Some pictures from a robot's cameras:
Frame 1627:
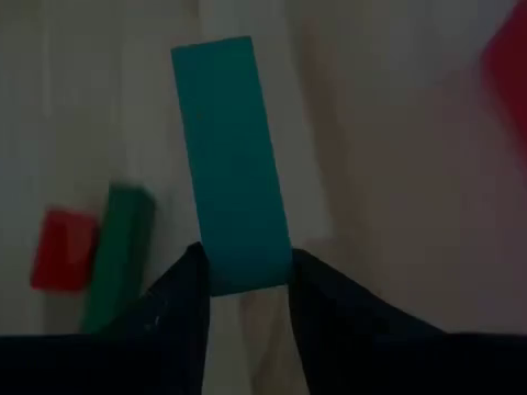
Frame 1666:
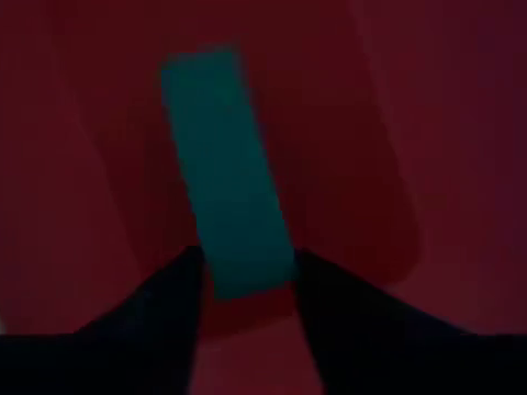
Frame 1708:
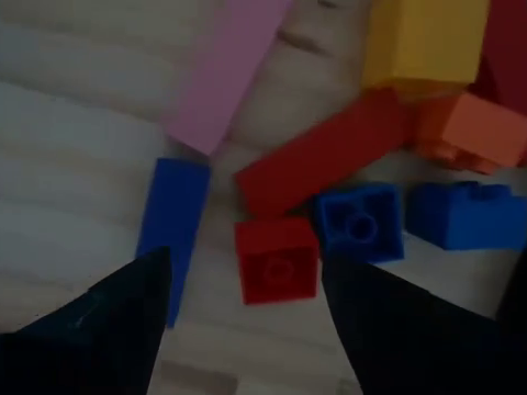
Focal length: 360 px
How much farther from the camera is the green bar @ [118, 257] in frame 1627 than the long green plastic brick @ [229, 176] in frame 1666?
44 mm
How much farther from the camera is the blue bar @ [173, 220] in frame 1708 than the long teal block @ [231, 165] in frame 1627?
59 mm
